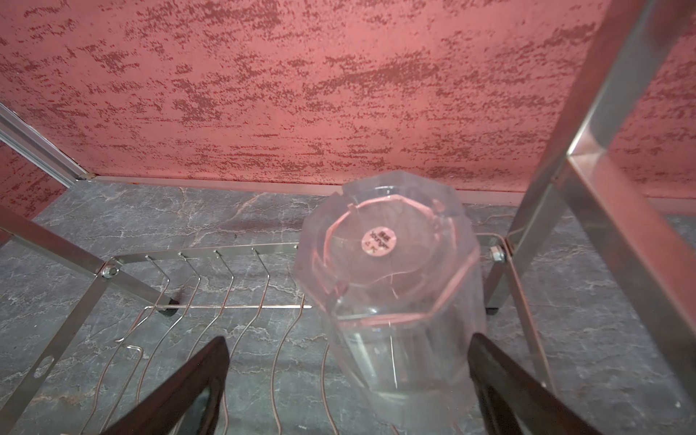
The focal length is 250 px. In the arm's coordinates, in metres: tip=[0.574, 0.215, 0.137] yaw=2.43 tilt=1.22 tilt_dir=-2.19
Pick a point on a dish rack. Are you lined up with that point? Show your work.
Dish rack: pixel (591, 124)
Where the gripper would land if it went straight down: (380, 398)
Error right in the image ≈ 0.101 m
Error up in the image ≈ 0.051 m
Image right, in the arm's axes = (cos(yaw), sin(yaw)) = (cos(2.43), sin(2.43)) = (-0.757, 0.653)
Image up, in the arm's axes = (-sin(yaw), cos(yaw)) = (-0.653, -0.757)
Move = error right × image right + error up × image up = 0.101 × (-0.757, 0.653) + 0.051 × (-0.653, -0.757) = (-0.110, 0.027) m
Goal = tip + move = (0.574, 0.215) + (-0.110, 0.027) = (0.464, 0.242) m
Distance to move = √((-0.110)² + 0.027²) = 0.113 m
Lined up (within 0.02 m)? 0.113 ≥ 0.02, so no
